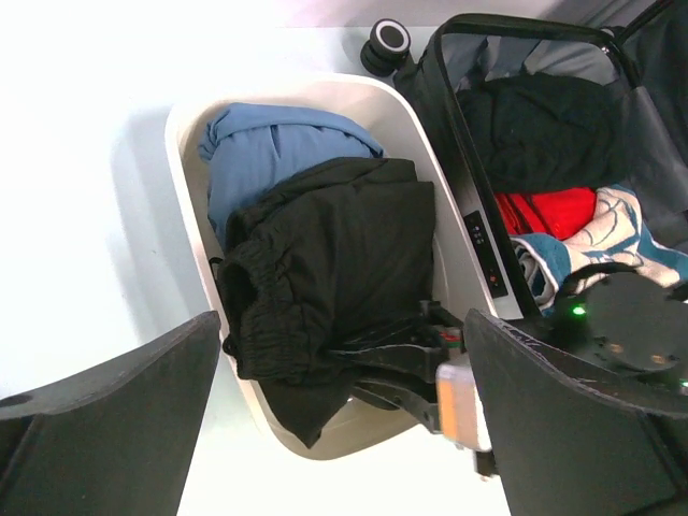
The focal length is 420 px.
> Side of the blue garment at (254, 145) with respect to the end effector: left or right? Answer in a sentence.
To line up with the blue garment at (254, 145), the gripper must shift left.
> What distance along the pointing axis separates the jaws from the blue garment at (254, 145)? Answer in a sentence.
The along-axis distance from the fingertips to the blue garment at (254, 145) works out to 9.1 in.
